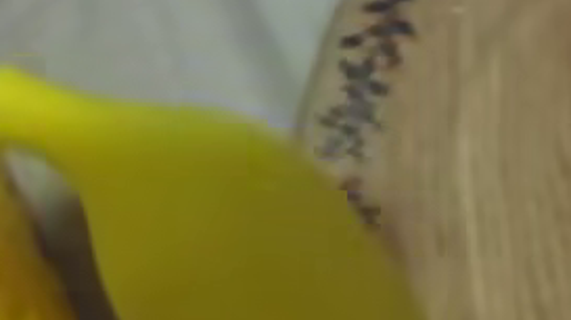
How far into the scene is the spot at pixel (410, 191), counting from the camera? 307 millimeters
Guess how far the spot at pixel (72, 229) is from the lens. 334 millimeters
Depth to the spot at pixel (337, 160), please. 309 millimeters
Give me the direct distance from the spot at pixel (337, 160) to the spot at pixel (72, 229). 116 millimeters
Estimate the camera's range to the spot at pixel (310, 132). 311 millimeters
Let me check the distance from the spot at pixel (118, 36) to the spot at pixel (410, 191). 139 millimeters
